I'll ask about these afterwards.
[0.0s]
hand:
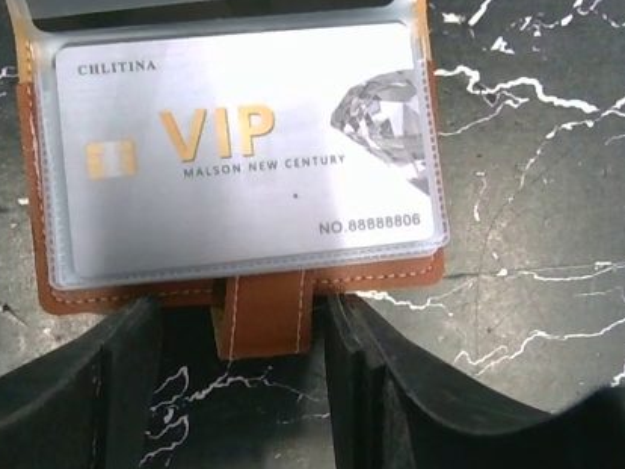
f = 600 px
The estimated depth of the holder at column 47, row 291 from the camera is 133 millimeters.
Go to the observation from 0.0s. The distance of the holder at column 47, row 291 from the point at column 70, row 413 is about 64 millimeters.
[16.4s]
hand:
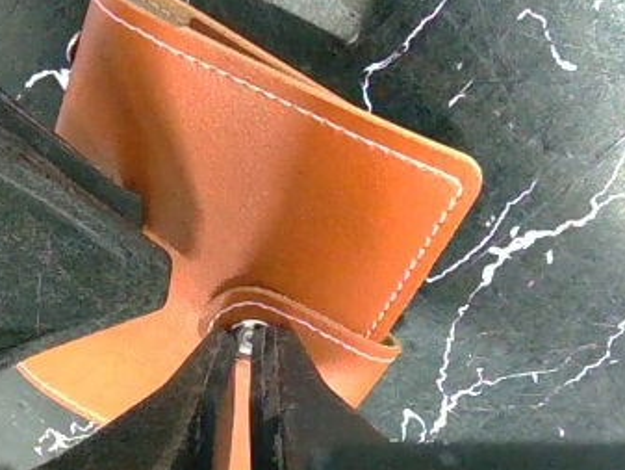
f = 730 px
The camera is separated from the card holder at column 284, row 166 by 128 millimeters.
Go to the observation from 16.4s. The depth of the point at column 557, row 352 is 153 millimeters.
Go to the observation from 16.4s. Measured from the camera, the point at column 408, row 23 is 127 millimeters away.
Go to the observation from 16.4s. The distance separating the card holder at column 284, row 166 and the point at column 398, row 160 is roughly 20 millimeters.
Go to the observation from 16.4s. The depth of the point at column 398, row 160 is 124 millimeters.
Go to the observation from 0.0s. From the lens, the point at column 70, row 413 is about 77 millimeters away.
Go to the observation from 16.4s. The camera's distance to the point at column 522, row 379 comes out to 159 millimeters.
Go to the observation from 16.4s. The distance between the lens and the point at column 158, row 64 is 125 millimeters.
